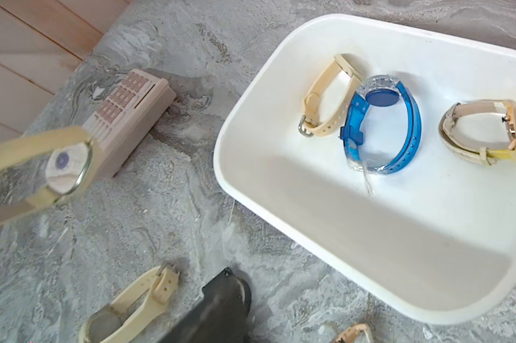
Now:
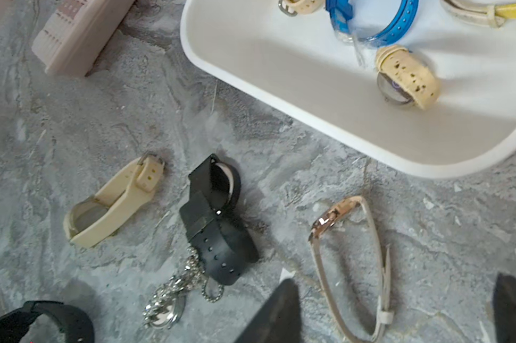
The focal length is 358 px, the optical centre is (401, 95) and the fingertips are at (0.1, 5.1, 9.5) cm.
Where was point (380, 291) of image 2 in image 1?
out of view
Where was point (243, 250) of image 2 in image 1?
out of view
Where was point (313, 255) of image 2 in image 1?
out of view
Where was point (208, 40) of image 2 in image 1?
[236, 161]
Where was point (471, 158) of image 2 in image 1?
[462, 306]
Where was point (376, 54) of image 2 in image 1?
[383, 183]
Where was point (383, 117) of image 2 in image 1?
[385, 250]
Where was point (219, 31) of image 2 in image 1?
[245, 150]
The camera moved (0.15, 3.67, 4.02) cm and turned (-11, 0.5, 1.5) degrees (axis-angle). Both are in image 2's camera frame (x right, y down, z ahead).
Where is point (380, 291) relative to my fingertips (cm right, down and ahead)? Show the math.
Match in image 1: out of view, so can't triangulate
Estimated depth ≈ 20.6 cm
Right of the camera ≈ -1.2 cm
Down from the camera ≈ 10.6 cm
From the fingertips = (right, down, depth) − fingertips = (-1.2, 10.6, 20.6) − (0.1, 5.1, 9.5) = (-1.3, 5.5, 11.1) cm
Between the fingers? no
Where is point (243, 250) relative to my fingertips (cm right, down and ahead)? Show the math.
Match in image 1: out of view, so can't triangulate
Estimated depth ≈ 23.4 cm
Right of the camera ≈ -10.3 cm
Down from the camera ≈ 9.5 cm
From the fingertips = (right, down, depth) − fingertips = (-10.3, 9.5, 23.4) − (0.1, 5.1, 9.5) = (-10.4, 4.4, 13.9) cm
Between the fingers? no
